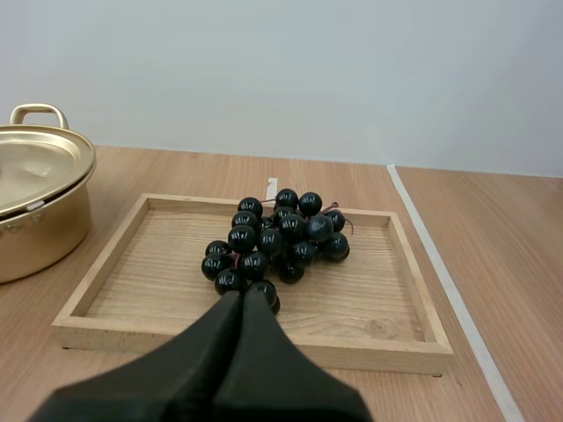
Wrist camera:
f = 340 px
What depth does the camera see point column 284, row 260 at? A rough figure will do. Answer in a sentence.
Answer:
Point column 284, row 260 sits about 27 centimeters away.
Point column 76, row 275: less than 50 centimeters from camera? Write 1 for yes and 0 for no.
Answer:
1
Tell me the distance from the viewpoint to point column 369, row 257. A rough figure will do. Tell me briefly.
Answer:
31 centimeters from the camera.
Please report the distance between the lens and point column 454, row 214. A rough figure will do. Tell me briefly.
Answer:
39 centimeters.
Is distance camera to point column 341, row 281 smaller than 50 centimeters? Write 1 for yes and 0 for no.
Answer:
1
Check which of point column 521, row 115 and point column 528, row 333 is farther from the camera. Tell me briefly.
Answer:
Point column 521, row 115.
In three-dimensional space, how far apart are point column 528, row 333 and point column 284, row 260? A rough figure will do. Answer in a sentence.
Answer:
The distance is about 20 centimeters.
